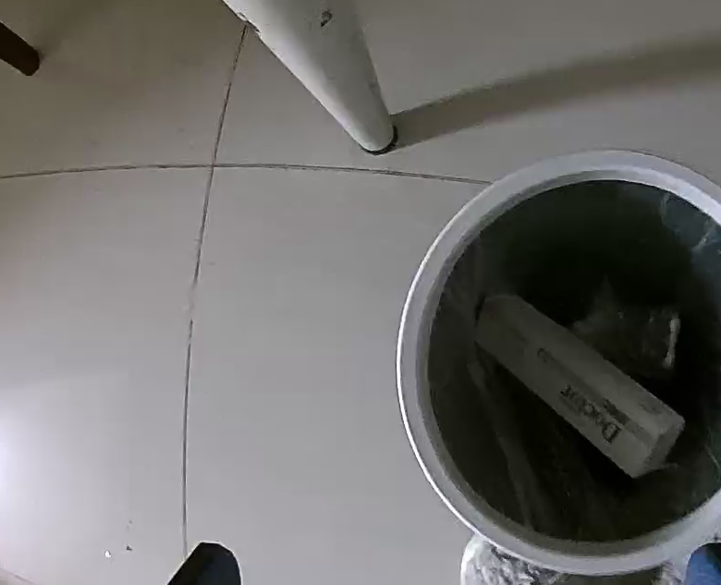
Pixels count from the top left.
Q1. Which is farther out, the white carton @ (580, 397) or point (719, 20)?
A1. point (719, 20)

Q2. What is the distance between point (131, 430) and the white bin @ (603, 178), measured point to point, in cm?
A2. 59.2

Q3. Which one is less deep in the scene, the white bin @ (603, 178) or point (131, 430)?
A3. white bin @ (603, 178)

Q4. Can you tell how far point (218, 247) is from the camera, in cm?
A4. 63.5

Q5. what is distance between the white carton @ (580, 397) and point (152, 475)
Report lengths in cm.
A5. 51.0

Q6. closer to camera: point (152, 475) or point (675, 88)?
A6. point (675, 88)

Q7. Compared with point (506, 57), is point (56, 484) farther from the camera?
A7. yes

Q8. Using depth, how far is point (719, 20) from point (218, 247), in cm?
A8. 65.3

